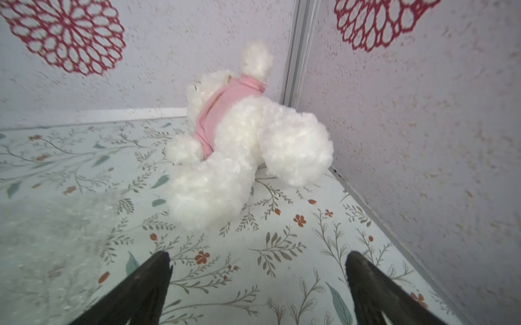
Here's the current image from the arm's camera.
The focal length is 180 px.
Operator: Is the bubble wrap at [53, 234] beyond where the jaws end up after a 7 inches advance along their pointing direction?
Robot: no
Operator: Does reaching the bubble wrap at [53, 234] mean moving the hand left or right? Use a full sentence.
Robot: With the gripper as reference, the bubble wrap at [53, 234] sits to the left.
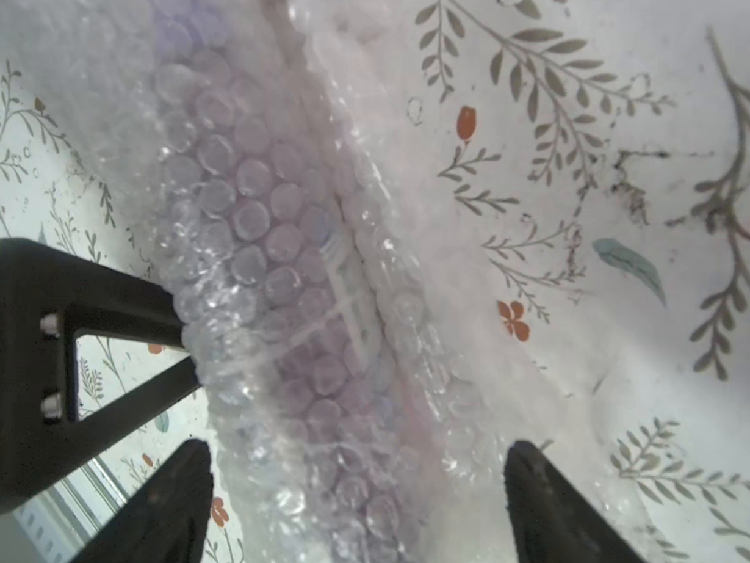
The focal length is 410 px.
Operator: Is the bubble wrap at [230, 221] beyond where the jaws end up after a 1 inch advance along their pointing direction?
Robot: yes
Operator: Does reaching the bubble wrap at [230, 221] mean moving the hand left or right? Use a full sentence.
Robot: With the gripper as reference, the bubble wrap at [230, 221] sits to the left.
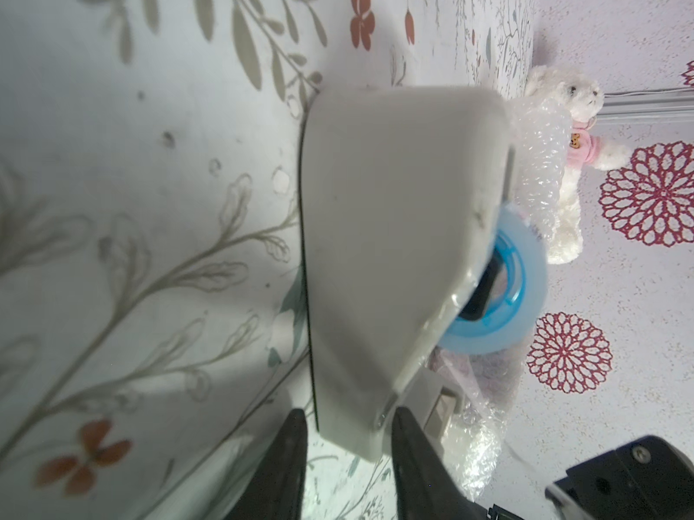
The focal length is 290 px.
Operator: Is the bubble wrap at [541, 118] beyond where the jaws end up after a 14 inches advance along their pointing direction?
Robot: no
Operator: Does reaching the bubble wrap at [541, 118] mean moving the hand left or right? Use a full sentence.
Robot: With the gripper as reference, the bubble wrap at [541, 118] sits to the right.
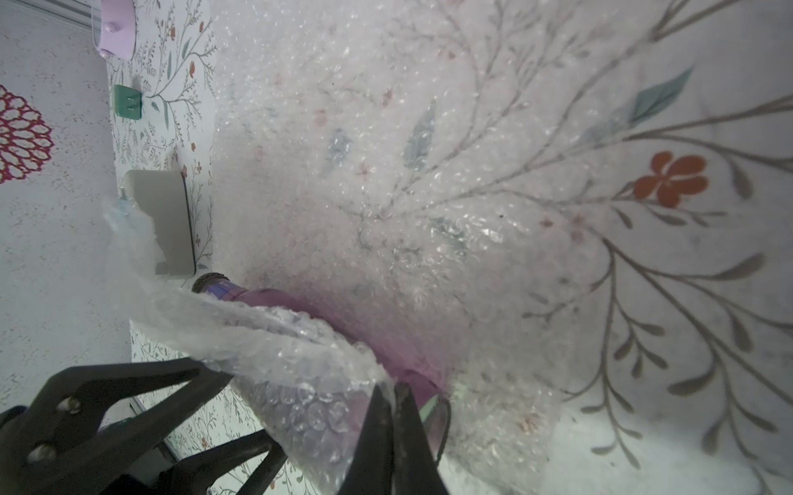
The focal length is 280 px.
Operator: Is the bubble wrap at [392, 114] beyond where the jaws end up after a 5 inches advance along their pointing direction?
Robot: no
Operator: Does reaching the purple bottle at [428, 406] mean moving the hand left or right? Use a full sentence.
Robot: With the gripper as reference, the purple bottle at [428, 406] sits to the right.
